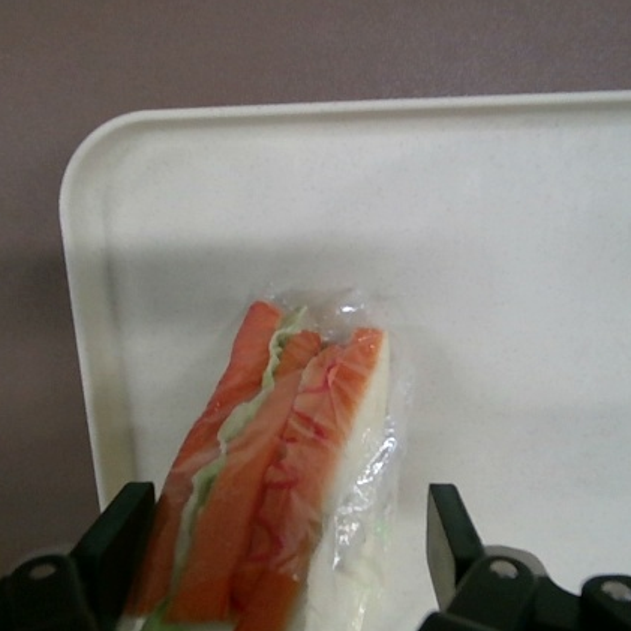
- How much more must the gripper move forward for its fingers to be level with the tray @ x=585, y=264?
- 5.8 cm forward.
- How far is the tray displaced vertically from the end effector's aim, in the end effector frame?
- A correction of 6.3 cm up.
- I need to center on the tray. Shift left or right?
- For the tray, it's right.
